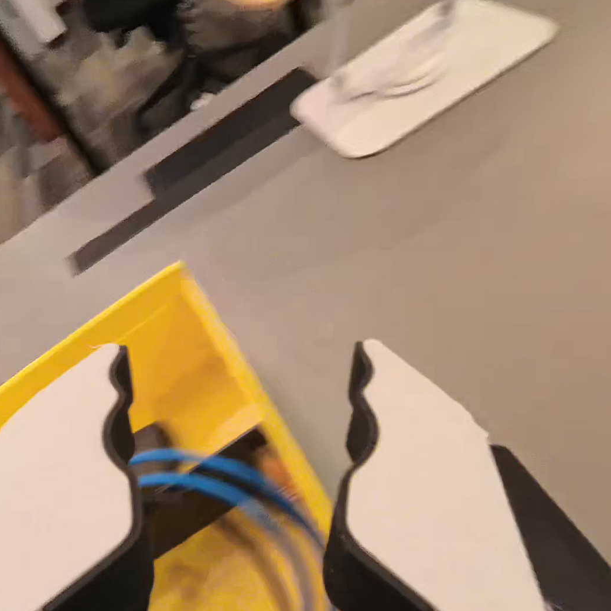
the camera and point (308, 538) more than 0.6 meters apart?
No
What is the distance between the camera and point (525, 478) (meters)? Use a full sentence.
Seen from the camera, point (525, 478) lies at a depth of 0.084 meters.
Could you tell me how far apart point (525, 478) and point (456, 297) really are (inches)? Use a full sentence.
The Euclidean distance from point (525, 478) to point (456, 297) measures 12.4 inches.
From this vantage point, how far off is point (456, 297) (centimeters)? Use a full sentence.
Point (456, 297) is at a depth of 38.9 centimeters.
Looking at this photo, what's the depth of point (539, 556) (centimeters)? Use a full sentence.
The camera sees point (539, 556) at a depth of 6.9 centimeters.
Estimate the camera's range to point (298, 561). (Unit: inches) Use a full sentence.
In camera coordinates, point (298, 561) has a depth of 10.6 inches.
